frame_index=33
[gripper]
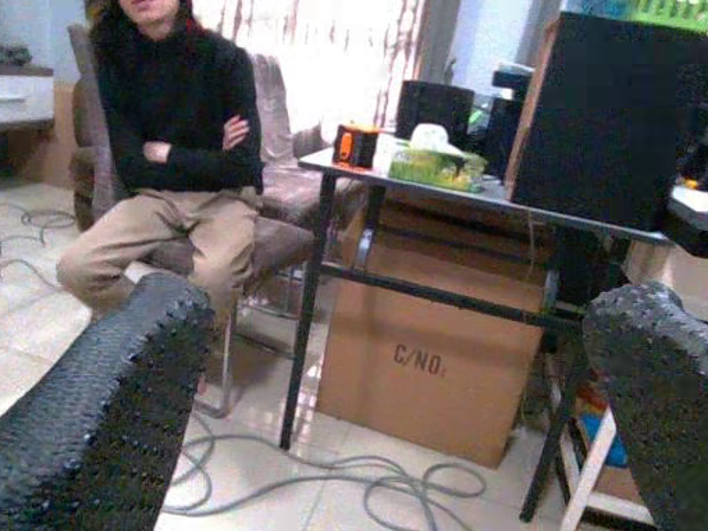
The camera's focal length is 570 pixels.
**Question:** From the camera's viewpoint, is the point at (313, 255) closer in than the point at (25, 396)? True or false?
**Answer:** false

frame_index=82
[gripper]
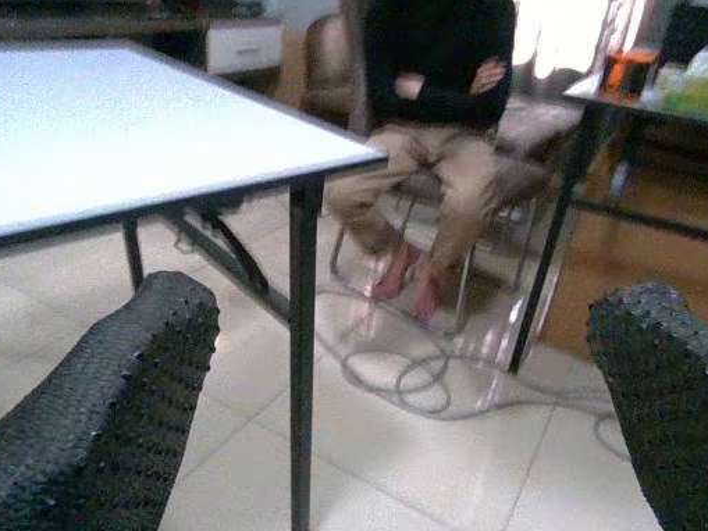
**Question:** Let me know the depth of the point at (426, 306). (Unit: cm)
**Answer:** Looks like 153.5 centimetres.

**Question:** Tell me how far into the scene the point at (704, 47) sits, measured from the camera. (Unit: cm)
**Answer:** It's roughly 118.6 centimetres from the lens.

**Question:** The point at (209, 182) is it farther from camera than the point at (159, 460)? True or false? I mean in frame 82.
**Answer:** true

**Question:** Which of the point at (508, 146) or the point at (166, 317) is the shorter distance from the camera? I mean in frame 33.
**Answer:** Going with the point at (166, 317).

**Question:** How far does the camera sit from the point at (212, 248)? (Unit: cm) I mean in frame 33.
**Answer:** Around 126.7 centimetres.

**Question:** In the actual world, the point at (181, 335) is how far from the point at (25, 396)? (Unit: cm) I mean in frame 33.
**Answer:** Just about 2.1 centimetres.

